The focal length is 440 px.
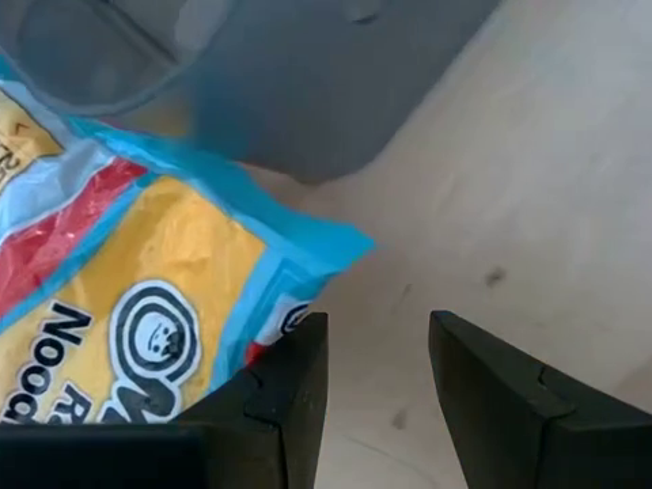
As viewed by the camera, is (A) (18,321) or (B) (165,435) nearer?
(B) (165,435)

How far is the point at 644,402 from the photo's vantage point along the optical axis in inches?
3.77

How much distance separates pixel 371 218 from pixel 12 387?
0.303ft

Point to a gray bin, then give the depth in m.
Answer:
(250, 82), 0.142 m

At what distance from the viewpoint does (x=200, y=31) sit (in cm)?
15.1

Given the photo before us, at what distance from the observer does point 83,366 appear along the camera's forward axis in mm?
88

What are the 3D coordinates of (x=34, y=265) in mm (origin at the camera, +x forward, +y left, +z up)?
(90, 60, -4)

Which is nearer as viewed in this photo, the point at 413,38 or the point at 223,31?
the point at 413,38

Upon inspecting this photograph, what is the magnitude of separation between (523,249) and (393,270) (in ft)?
0.110

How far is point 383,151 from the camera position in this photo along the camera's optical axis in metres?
0.124

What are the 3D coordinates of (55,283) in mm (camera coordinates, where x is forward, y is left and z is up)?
(89, 54, -8)

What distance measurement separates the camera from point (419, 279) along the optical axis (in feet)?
0.384

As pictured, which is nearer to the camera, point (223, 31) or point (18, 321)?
point (18, 321)

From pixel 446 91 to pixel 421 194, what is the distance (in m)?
0.029

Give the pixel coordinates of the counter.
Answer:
[575,178]

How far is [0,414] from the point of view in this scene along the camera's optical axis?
0.304 ft

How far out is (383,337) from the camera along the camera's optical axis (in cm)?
11.9

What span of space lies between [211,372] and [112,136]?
5.2 centimetres

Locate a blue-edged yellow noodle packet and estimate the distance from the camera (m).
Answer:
(101,287), 0.087 m

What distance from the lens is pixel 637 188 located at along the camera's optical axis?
0.329 feet
